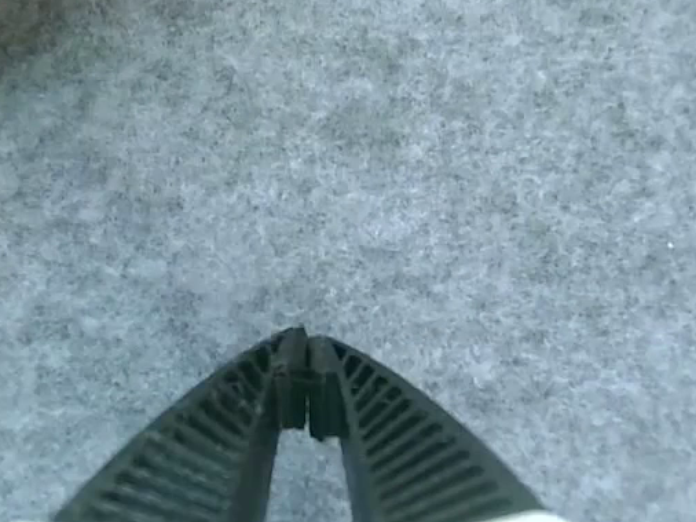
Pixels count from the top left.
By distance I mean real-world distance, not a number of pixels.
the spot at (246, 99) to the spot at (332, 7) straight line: 0.030 meters
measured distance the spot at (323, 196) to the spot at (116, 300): 0.056 meters
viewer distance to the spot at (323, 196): 0.145 meters
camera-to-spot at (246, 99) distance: 0.151 meters
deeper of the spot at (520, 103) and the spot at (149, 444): The spot at (520, 103)
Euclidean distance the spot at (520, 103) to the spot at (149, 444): 0.101 meters
